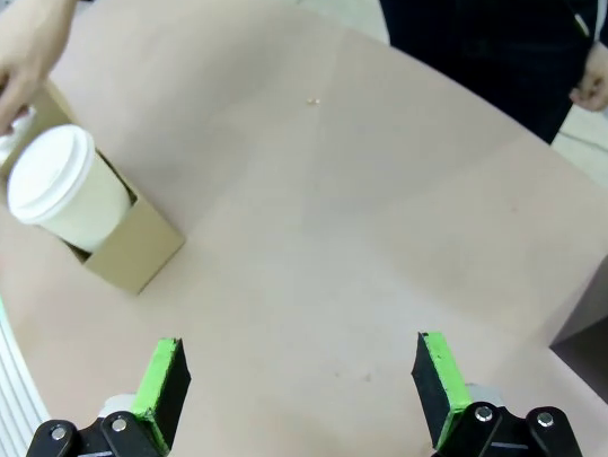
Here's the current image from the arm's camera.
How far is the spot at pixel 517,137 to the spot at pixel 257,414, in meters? approximately 0.385 m
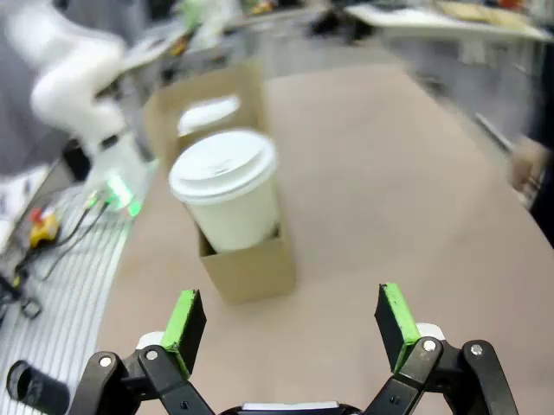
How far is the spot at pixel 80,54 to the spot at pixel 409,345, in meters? approximately 0.779 m
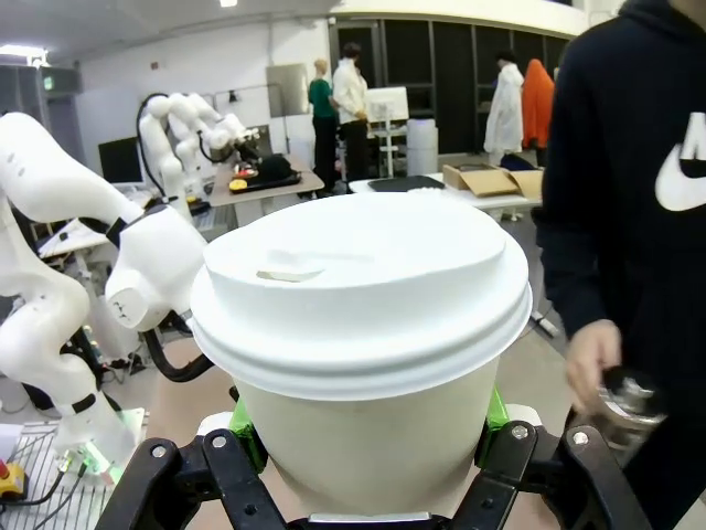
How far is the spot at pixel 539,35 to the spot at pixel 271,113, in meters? approximately 5.022 m
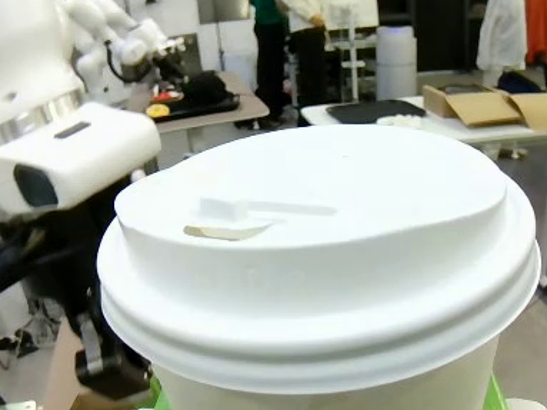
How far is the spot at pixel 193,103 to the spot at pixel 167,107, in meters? approximately 0.112 m
